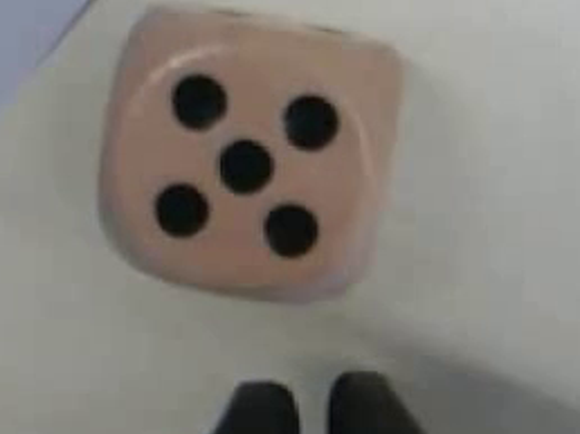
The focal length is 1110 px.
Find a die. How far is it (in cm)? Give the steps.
Location: (252, 124)
Endpoints: (107, 132), (386, 178)
Span in pixels = √((386 - 107)² + (178 - 132)²) = 283 px
Real span ≈ 2.9 cm
Depth = focal length × real span / span in pixels = 1110 × 2.9 / 283 = 11.4 cm
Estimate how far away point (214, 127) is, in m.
0.111
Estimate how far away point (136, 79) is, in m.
0.112
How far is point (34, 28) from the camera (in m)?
0.138
